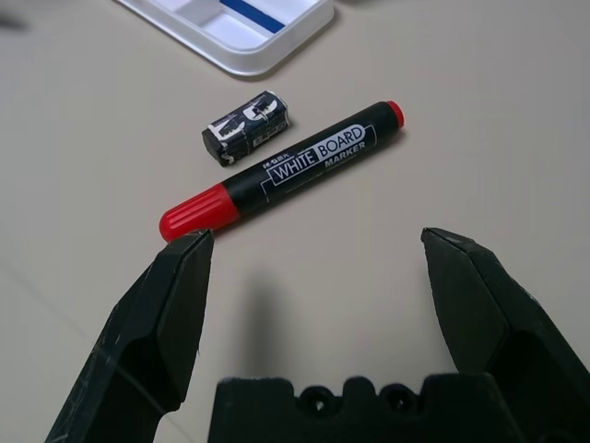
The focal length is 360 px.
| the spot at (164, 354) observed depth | 3.0 inches |
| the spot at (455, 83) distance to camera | 8.0 inches |
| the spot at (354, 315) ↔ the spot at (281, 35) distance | 6.1 inches |
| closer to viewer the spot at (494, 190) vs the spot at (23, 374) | The spot at (23, 374) |
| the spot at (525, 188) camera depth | 6.8 inches |
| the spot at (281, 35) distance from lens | 7.8 inches |
